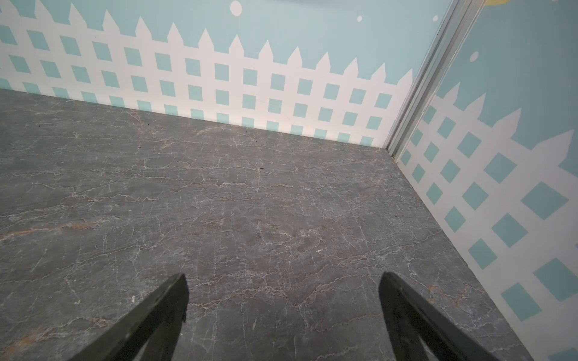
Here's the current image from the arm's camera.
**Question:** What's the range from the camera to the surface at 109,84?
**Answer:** 449 mm

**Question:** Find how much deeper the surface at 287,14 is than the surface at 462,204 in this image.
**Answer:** 50 mm

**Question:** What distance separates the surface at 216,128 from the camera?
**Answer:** 422 mm

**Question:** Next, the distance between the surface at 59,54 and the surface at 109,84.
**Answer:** 95 mm

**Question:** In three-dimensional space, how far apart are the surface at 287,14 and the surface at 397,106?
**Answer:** 303 mm

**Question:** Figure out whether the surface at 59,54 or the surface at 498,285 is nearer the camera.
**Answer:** the surface at 498,285

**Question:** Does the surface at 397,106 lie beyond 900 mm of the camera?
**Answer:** no

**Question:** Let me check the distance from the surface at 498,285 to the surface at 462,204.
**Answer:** 111 mm

